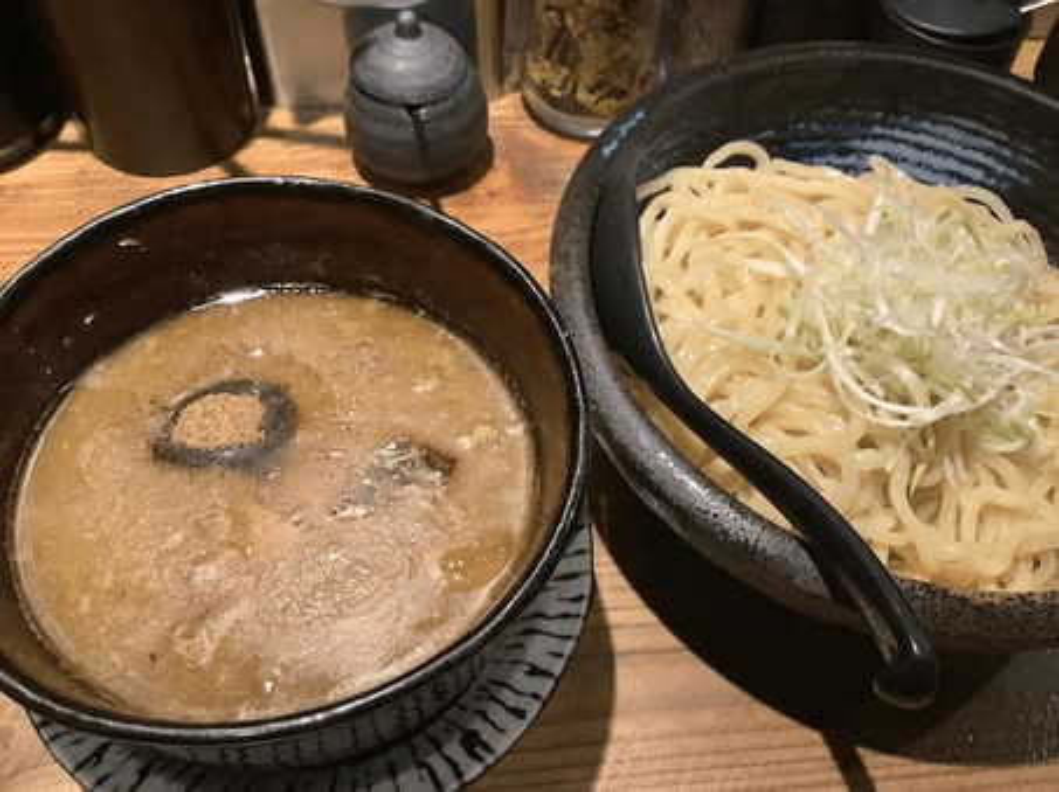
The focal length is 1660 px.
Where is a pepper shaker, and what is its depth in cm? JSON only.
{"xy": [414, 103], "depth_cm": 78.0}
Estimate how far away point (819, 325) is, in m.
0.68
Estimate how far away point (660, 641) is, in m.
0.67
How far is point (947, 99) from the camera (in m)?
0.76
